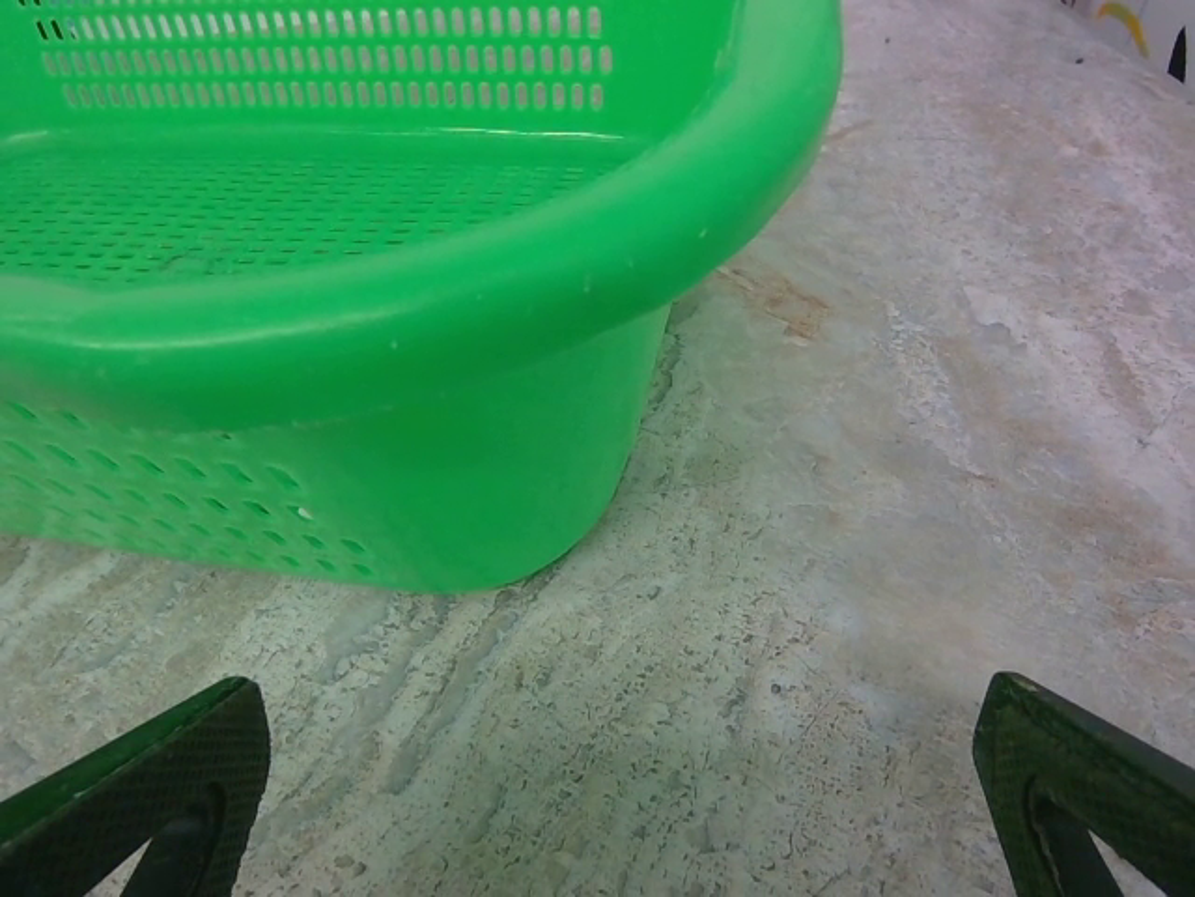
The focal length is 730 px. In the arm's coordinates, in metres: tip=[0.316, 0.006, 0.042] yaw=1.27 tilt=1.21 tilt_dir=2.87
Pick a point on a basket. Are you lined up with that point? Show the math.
Basket: pixel (428, 355)
Spot straight below the gripper: (635, 806)
Error right in the image ≈ -0.012 m
Error up in the image ≈ 0.007 m
Image right, in the arm's axes = (cos(yaw), sin(yaw)) = (cos(1.27), sin(1.27)) = (0.296, 0.955)
Image up, in the arm's axes = (-sin(yaw), cos(yaw)) = (-0.955, 0.296)
Move = error right · image right + error up · image up = -0.012 · (0.296, 0.955) + 0.007 · (-0.955, 0.296) = (-0.010, -0.009) m
New position = tip + move = (0.316, 0.006) + (-0.010, -0.009) = (0.306, -0.003) m
Distance to move = √((-0.010)² + (-0.009)²) = 0.013 m
Lined up (within 0.02 m)? 0.013 < 0.02, so yes
